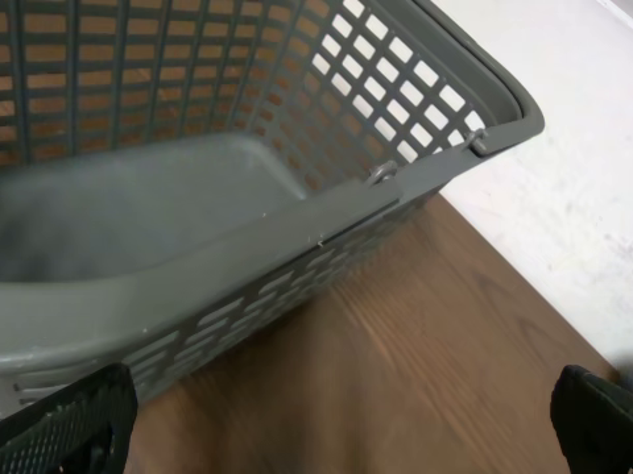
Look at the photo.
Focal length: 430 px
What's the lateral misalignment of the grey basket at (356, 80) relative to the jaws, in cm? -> 1 cm right
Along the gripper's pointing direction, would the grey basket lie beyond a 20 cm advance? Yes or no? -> yes
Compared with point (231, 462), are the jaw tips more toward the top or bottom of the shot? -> top
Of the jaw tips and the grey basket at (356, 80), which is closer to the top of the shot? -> the grey basket at (356, 80)
